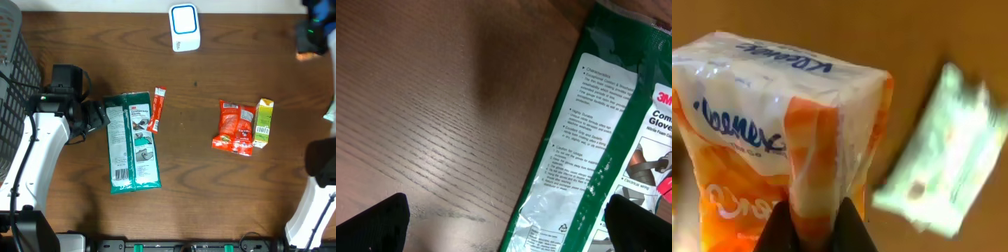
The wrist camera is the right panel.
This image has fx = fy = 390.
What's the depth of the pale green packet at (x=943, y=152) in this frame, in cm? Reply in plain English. In this image, the depth of the pale green packet at (x=943, y=152) is roughly 35 centimetres.
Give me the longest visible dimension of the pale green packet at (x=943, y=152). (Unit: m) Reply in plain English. From one end to the other, the pale green packet at (x=943, y=152) is roughly 0.15 metres.
